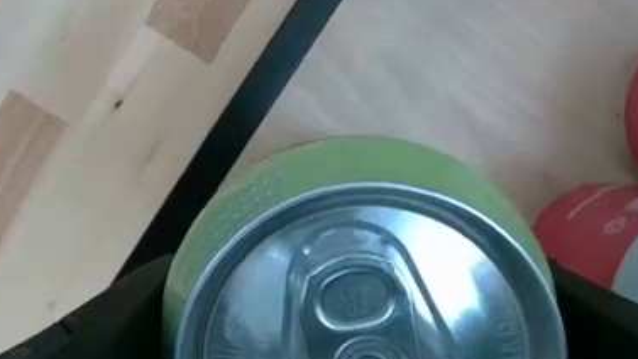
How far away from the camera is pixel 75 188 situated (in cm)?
33.0

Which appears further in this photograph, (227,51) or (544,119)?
(227,51)

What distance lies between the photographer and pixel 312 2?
0.16m

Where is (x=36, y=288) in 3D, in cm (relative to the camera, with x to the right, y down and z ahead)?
(-17.2, 6.7, 32.7)

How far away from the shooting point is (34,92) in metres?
0.32

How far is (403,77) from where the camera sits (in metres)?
0.20

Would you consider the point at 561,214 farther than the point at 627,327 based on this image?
Yes

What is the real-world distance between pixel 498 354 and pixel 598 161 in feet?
0.52

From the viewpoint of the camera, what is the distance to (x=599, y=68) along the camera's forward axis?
213mm

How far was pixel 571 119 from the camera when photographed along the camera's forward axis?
0.697 ft

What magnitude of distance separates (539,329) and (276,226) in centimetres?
4.3

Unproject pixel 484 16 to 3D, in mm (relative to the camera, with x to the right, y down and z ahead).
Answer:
(61, -60, 204)

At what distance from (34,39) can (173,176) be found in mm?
115

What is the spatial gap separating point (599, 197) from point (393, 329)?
0.14 metres

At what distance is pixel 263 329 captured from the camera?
8.4 cm

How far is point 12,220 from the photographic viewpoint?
1.062ft

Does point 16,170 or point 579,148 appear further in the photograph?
point 16,170

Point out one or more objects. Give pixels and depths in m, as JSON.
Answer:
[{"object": "shelf", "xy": [469, 71], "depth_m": 0.204}, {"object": "green can", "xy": [363, 331], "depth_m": 0.083}]
